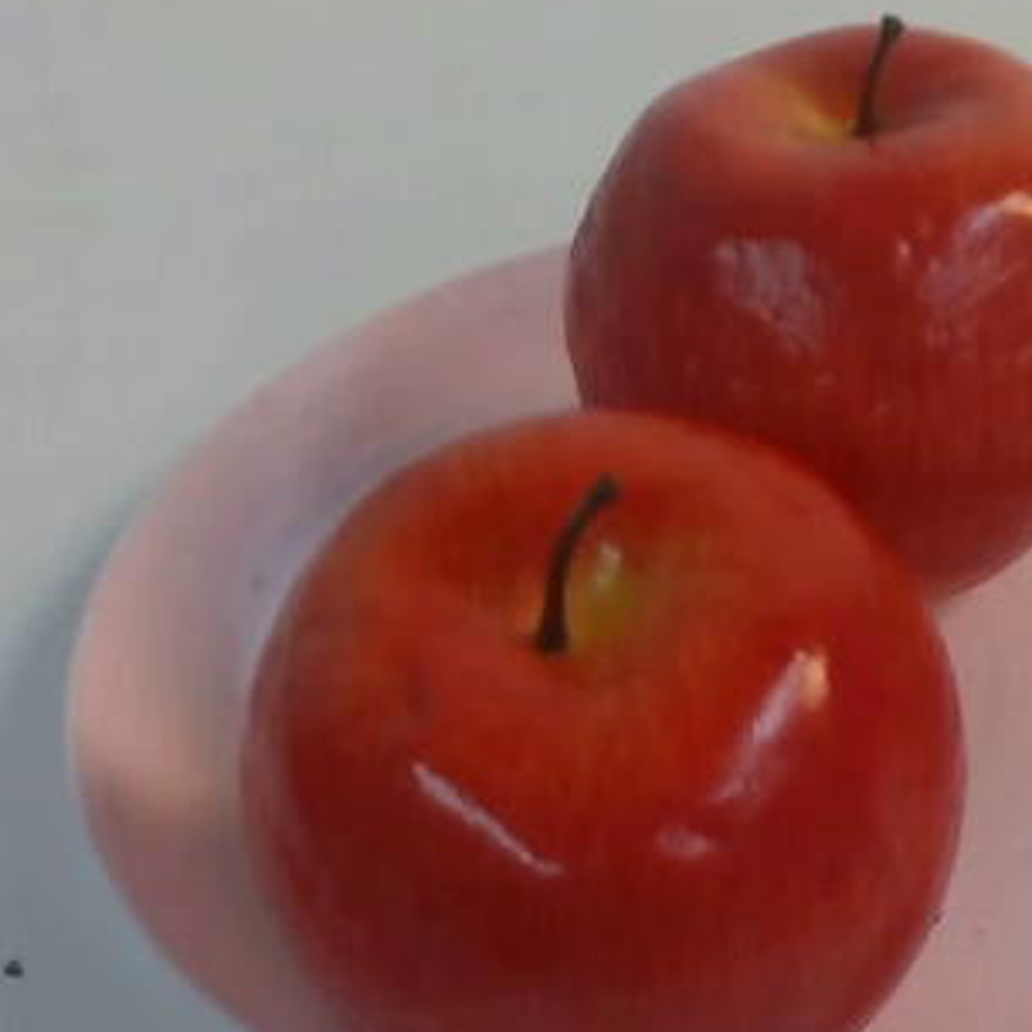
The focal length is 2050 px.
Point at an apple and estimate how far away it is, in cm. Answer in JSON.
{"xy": [605, 758], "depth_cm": 20.7}
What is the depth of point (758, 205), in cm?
25.9
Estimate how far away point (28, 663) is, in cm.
32.7
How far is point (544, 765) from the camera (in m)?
0.208
